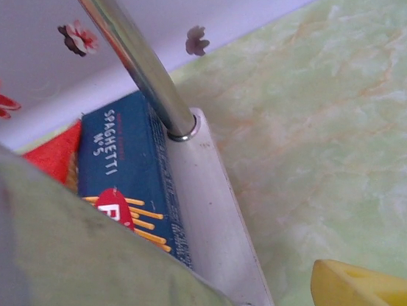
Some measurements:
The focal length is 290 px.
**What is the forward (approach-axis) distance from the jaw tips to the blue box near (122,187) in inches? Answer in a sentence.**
In the pointing direction, the distance still to close between the jaws and the blue box near (122,187) is 3.8 inches.

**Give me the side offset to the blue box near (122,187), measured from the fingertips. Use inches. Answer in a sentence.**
Lining my fingers up with the blue box near (122,187) takes a sideways move of 1.9 inches to the left.

